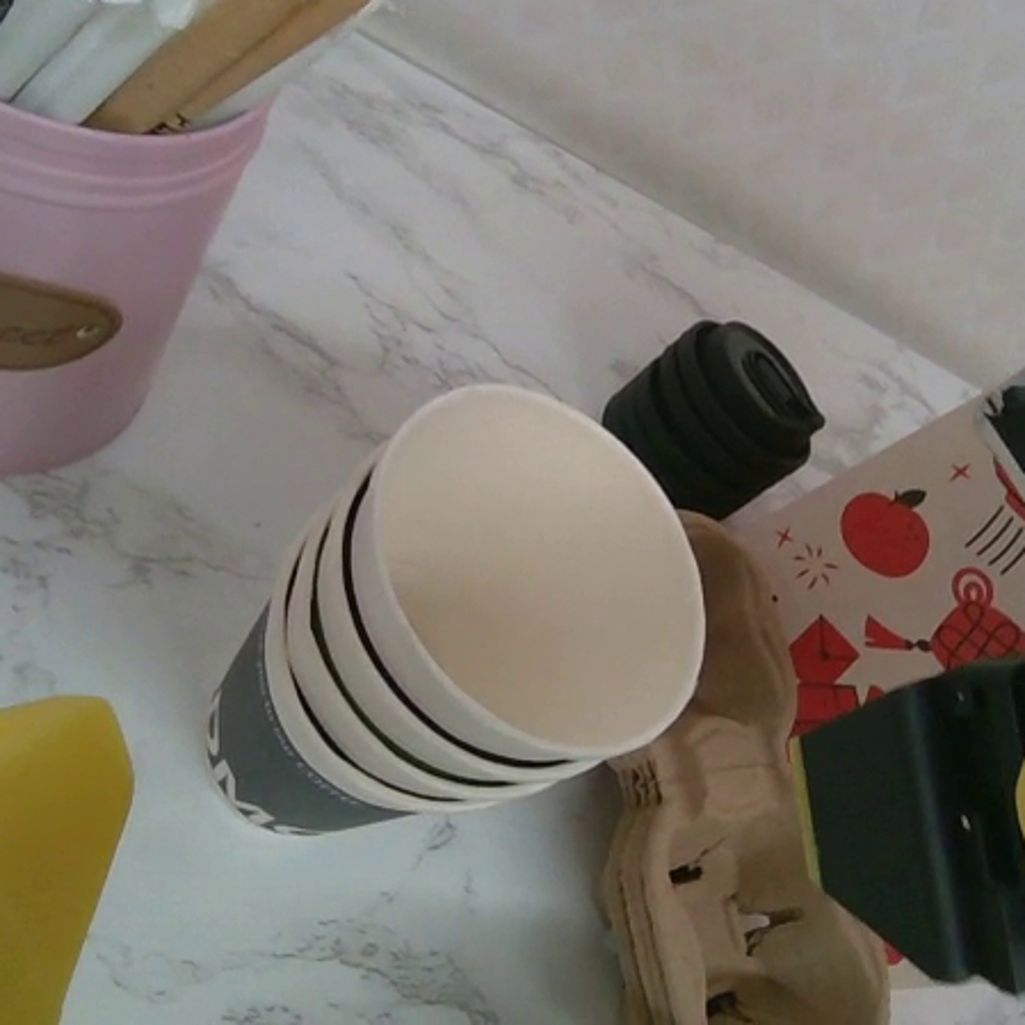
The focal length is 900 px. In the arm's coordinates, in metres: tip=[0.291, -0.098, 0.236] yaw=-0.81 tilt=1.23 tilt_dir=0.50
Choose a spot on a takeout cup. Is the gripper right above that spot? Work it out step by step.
Takeout cup: at (528, 592)
Going straight down, the gripper lands at: (108, 964)
Error right in the image ≈ 0.063 m
Error up in the image ≈ 0.088 m
Image right, in the arm's axes = (cos(yaw), sin(yaw)) = (cos(-0.81), sin(-0.81)) = (0.689, -0.724)
Image up, in the arm's axes = (-sin(yaw), cos(yaw)) = (0.724, 0.689)
Move = error right × image right + error up × image up = 0.063 × (0.689, -0.724) + 0.088 × (0.724, 0.689) = (0.107, 0.015) m
Goal = tip + move = (0.291, -0.098) + (0.107, 0.015) = (0.398, -0.083) m
Distance to move = √(0.107² + 0.015²) = 0.108 m
Lined up (within 0.02 m)? 0.108 ≥ 0.02, so no
